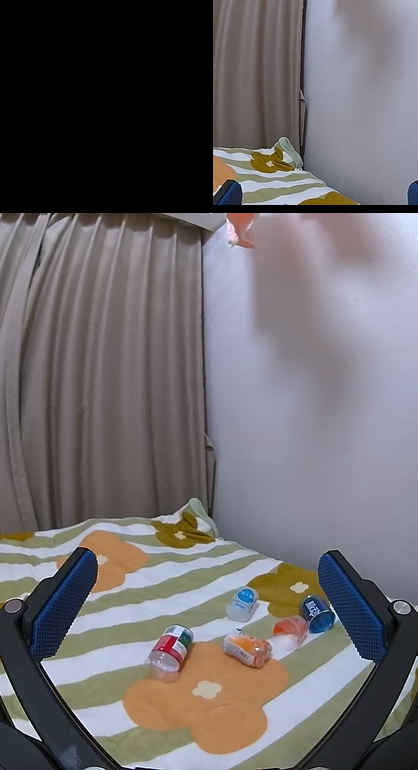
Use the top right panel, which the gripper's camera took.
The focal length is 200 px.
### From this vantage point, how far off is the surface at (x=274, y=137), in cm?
139.8 cm

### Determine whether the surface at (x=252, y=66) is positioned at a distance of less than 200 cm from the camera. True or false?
true

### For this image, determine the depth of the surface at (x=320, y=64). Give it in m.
1.139 m

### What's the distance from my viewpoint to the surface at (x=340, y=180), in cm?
105.8 cm

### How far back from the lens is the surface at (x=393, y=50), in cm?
68.8 cm

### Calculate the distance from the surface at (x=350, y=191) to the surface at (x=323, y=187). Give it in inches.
10.4 in

